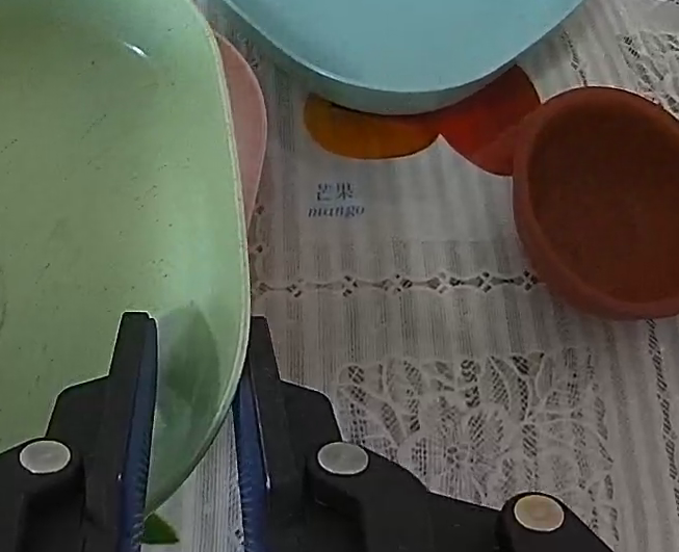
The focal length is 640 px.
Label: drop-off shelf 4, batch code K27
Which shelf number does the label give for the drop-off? The label gives shelf 4 for the drop-off.
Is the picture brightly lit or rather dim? The picture is rather dim, with soft, muted light.
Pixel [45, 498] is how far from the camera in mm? I'd say 68 millimeters.
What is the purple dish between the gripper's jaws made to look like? The dish whose edge is between the jaws is light green, not purple.
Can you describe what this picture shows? A black two-jawed gripper straddles the edge of a light green dish on a lacy, fruit-printed table covering, with a light blue dish, a reddish-brown bowl and part of a pink item nearby.
